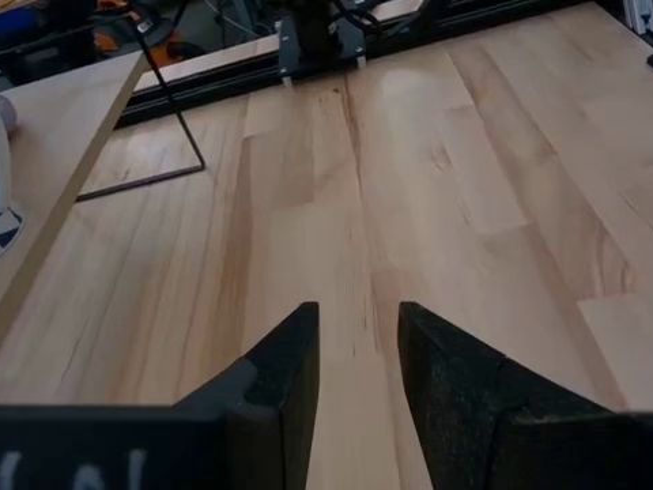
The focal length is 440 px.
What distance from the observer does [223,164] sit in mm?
532

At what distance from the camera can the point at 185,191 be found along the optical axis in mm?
515

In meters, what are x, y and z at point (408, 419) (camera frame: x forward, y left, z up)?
(0.280, -0.053, -0.112)

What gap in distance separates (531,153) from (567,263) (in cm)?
13.4

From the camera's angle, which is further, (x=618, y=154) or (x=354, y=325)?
(x=618, y=154)

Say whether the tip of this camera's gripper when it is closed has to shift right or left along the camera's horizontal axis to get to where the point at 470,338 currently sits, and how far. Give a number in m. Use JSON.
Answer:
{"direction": "right", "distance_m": 0.017}

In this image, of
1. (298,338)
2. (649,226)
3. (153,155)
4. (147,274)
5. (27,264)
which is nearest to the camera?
(298,338)

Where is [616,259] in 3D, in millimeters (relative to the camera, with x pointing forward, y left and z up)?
(319, -212, -10)

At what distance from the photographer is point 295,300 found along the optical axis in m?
0.367

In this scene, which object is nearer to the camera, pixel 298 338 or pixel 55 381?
pixel 298 338

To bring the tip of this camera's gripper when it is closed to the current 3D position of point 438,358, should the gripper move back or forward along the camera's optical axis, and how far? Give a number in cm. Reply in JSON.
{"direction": "back", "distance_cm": 3.2}

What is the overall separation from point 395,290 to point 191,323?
177 millimetres

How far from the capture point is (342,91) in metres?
0.575

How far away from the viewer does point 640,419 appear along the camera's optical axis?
0.118ft

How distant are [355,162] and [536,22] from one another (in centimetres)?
33.1

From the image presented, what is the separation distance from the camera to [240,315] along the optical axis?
372 millimetres

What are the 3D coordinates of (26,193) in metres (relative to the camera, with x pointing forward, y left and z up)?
(0.302, 0.208, 0.035)

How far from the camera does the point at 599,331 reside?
28.7 cm

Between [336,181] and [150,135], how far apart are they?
12.97 inches

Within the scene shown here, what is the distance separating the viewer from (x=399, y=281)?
0.354 m

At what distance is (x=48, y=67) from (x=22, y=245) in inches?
114.40

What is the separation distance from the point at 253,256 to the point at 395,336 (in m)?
0.161

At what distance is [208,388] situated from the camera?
0.065m

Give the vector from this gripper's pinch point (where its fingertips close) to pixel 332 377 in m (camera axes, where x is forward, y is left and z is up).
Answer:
(0.203, 0.006, -0.074)

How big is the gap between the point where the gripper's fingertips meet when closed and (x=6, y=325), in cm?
22.4

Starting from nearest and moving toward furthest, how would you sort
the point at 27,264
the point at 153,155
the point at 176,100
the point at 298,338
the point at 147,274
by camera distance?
the point at 298,338, the point at 27,264, the point at 147,274, the point at 153,155, the point at 176,100

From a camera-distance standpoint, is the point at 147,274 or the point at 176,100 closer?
the point at 147,274
